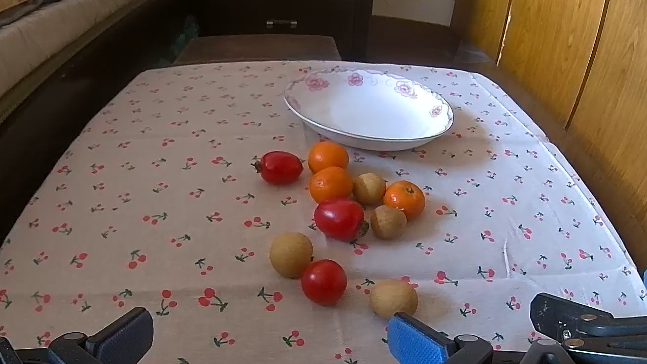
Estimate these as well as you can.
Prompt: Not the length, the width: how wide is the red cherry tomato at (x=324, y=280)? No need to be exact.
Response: The width of the red cherry tomato at (x=324, y=280) is 0.03 m.

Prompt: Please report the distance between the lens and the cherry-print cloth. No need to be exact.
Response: Seen from the camera, the cherry-print cloth lies at a depth of 0.28 m.

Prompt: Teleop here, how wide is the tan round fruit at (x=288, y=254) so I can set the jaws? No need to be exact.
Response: Measured across, the tan round fruit at (x=288, y=254) comes to 0.03 m.

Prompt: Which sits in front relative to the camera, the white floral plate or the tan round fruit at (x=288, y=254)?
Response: Of the two, the white floral plate and the tan round fruit at (x=288, y=254), the one nearest the camera is the tan round fruit.

